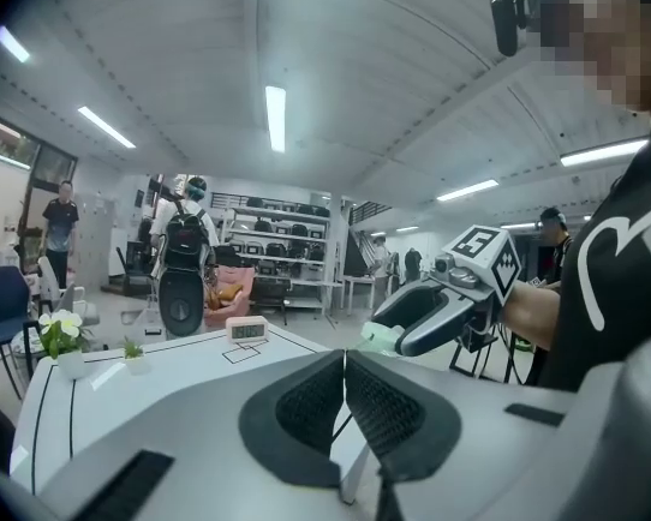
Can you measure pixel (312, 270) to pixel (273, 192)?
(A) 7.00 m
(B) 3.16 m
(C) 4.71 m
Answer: (B) 3.16 m
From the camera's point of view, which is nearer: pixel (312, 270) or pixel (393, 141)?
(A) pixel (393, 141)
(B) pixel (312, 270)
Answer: (A) pixel (393, 141)
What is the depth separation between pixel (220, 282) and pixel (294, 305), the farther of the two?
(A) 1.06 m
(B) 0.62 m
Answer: (A) 1.06 m
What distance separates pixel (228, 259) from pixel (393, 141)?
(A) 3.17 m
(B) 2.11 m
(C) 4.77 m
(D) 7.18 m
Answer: (A) 3.17 m
